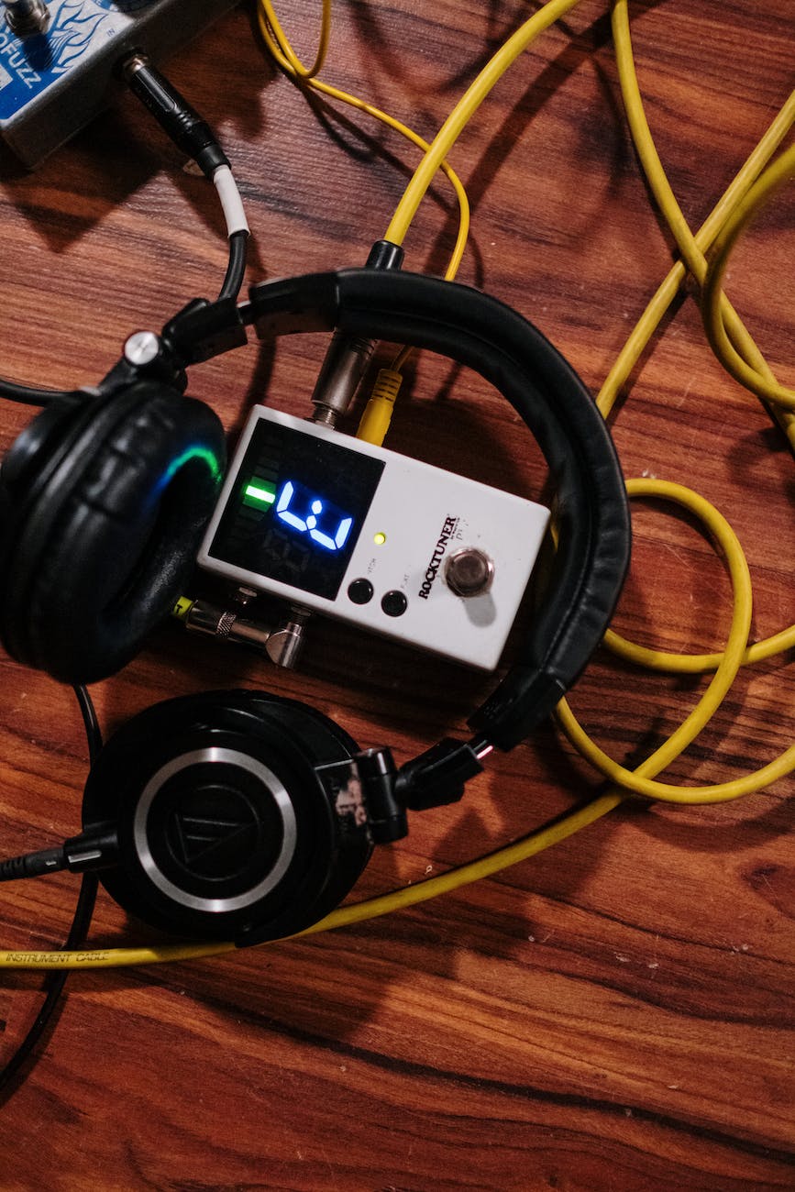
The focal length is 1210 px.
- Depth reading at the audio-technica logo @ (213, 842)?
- Estimated at 43.2 centimeters.
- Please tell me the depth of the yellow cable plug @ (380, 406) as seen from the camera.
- The depth is 45.8 centimeters.
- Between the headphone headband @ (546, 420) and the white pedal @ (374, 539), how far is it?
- My estimate is 7.5 centimeters.
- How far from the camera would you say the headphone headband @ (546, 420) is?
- Depth: 42.3 centimeters.
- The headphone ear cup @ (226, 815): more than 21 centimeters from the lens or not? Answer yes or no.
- yes
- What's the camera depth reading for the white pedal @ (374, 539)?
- It's about 44.2 centimeters away.
